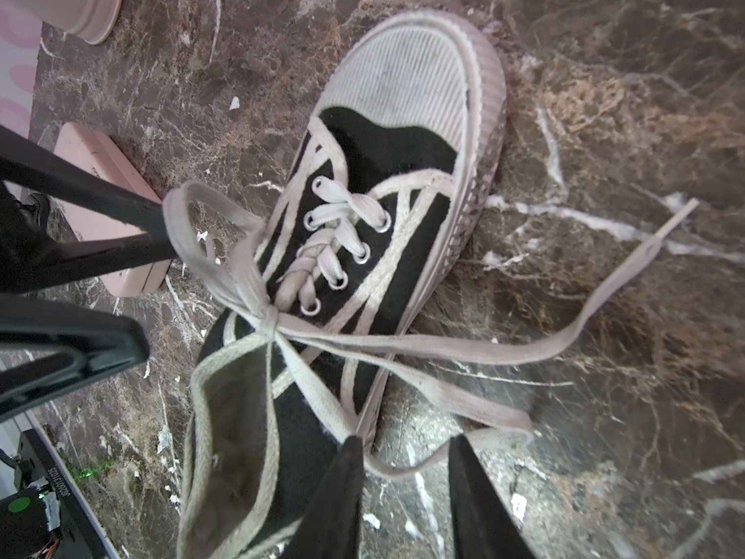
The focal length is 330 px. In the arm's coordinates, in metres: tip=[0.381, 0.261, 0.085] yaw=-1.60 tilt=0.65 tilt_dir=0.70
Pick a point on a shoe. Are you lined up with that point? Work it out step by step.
Shoe: pixel (326, 279)
Going straight down, the gripper lands at: (471, 378)
Error right in the image: about -0.048 m
Error up in the image: about 0.046 m
Image right, in the arm's axes = (cos(yaw), sin(yaw)) = (cos(-1.60), sin(-1.60)) = (-0.029, -1.000)
Image up, in the arm's axes = (-sin(yaw), cos(yaw)) = (1.000, -0.029)
Move = error right * image right + error up * image up = -0.048 * (-0.029, -1.000) + 0.046 * (1.000, -0.029) = (0.047, 0.047) m
Target = tip + move = (0.381, 0.261) + (0.047, 0.047) = (0.428, 0.308) m
Length of the move = sqrt(0.047^2 + 0.047^2) = 0.066 m
Lined up (within 0.02 m)? 0.066 >= 0.02, so no
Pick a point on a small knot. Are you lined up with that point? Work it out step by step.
Small knot: pixel (268, 321)
Going straight down, the gripper lands at: (471, 378)
Error right in the image: about -0.059 m
Error up in the image: about 0.031 m
Image right, in the arm's axes = (cos(yaw), sin(yaw)) = (cos(-1.60), sin(-1.60)) = (-0.029, -1.000)
Image up, in the arm's axes = (-sin(yaw), cos(yaw)) = (1.000, -0.029)
Move = error right * image right + error up * image up = -0.059 * (-0.029, -1.000) + 0.031 * (1.000, -0.029) = (0.033, 0.058) m
Target = tip + move = (0.381, 0.261) + (0.033, 0.058) = (0.414, 0.319) m
Length of the move = sqrt(0.033^2 + 0.058^2) = 0.067 m
Lined up (within 0.02 m)? 0.067 >= 0.02, so no
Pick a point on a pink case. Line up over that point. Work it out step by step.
Pink case: pixel (86, 147)
Going straight down, the gripper lands at: (471, 378)
Error right in the image: about -0.316 m
Error up in the image: about 0.146 m
Image right, in the arm's axes = (cos(yaw), sin(yaw)) = (cos(-1.60), sin(-1.60)) = (-0.029, -1.000)
Image up, in the arm's axes = (-sin(yaw), cos(yaw)) = (1.000, -0.029)
Move = error right * image right + error up * image up = -0.316 * (-0.029, -1.000) + 0.146 * (1.000, -0.029) = (0.155, 0.312) m
Target = tip + move = (0.381, 0.261) + (0.155, 0.312) = (0.536, 0.573) m
Length of the move = sqrt(0.155^2 + 0.312^2) = 0.348 m
Already lined up (within 0.02 m)? 0.348 >= 0.02, so no
